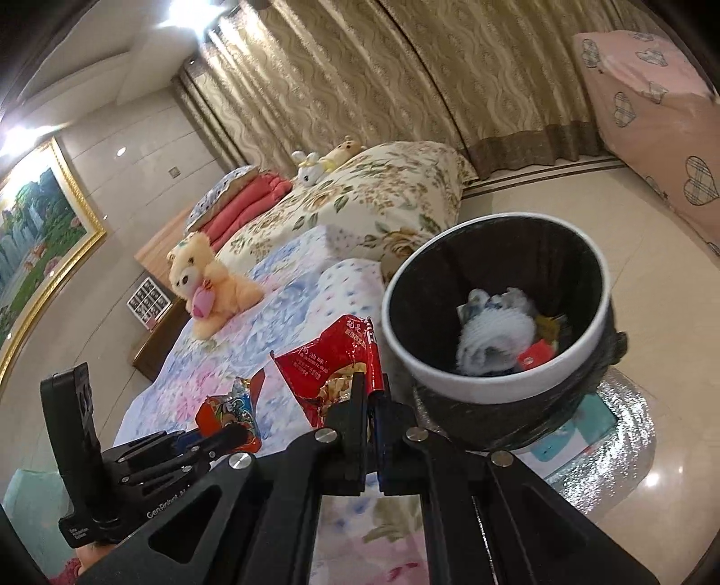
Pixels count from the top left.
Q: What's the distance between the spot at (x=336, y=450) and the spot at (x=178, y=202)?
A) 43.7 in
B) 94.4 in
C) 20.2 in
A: B) 94.4 in
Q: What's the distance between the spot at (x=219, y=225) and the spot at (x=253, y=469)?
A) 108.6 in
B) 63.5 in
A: B) 63.5 in
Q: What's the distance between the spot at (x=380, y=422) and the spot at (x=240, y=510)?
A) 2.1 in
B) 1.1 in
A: A) 2.1 in
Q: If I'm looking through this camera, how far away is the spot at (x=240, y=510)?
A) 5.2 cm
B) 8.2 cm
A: A) 5.2 cm
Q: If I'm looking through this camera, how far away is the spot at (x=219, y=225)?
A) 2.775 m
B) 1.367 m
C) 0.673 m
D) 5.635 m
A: B) 1.367 m
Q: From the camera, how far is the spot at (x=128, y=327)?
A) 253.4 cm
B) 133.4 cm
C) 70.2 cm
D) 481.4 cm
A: B) 133.4 cm
